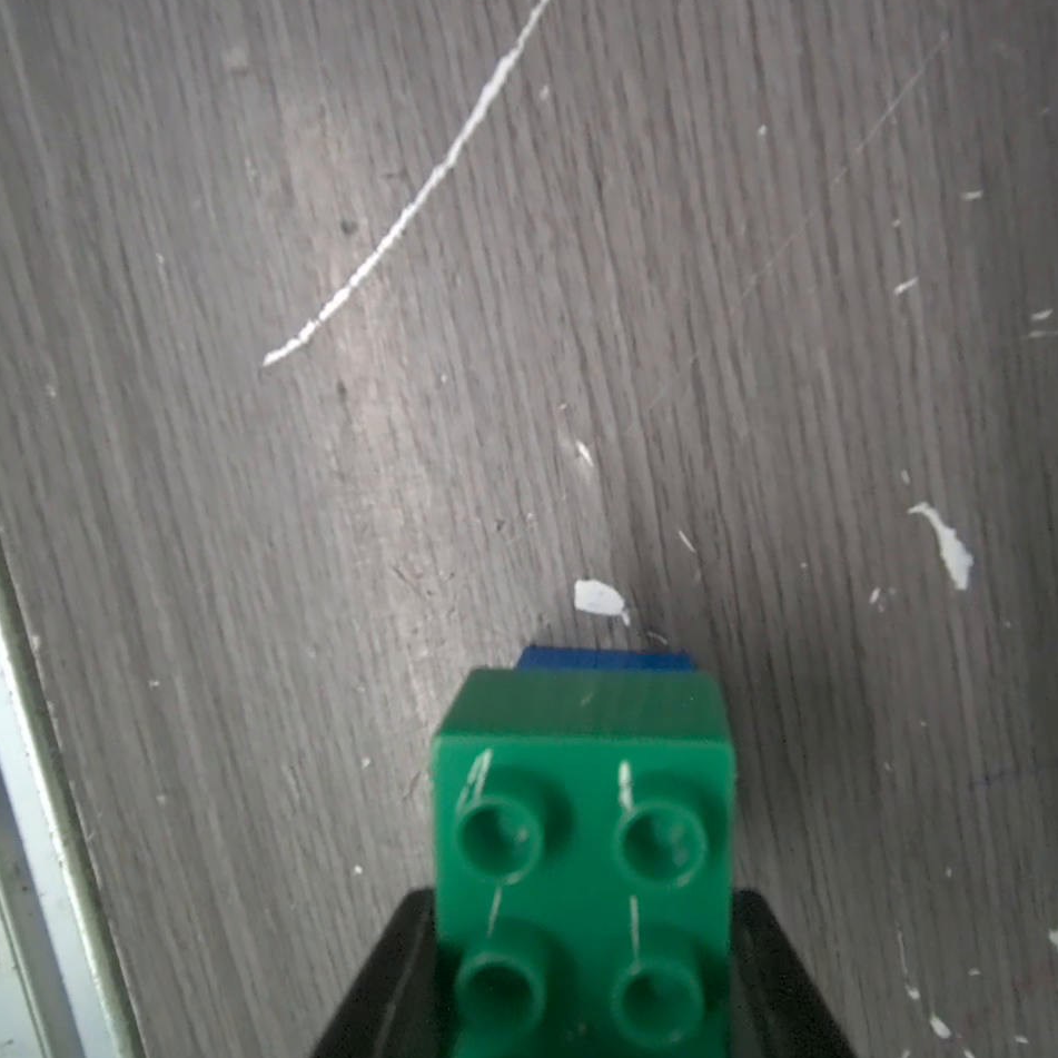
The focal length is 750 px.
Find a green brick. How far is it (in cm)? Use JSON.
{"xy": [581, 765], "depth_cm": 7.6}
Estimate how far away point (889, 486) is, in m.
0.127
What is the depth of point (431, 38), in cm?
12.5
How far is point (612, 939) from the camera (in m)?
0.076
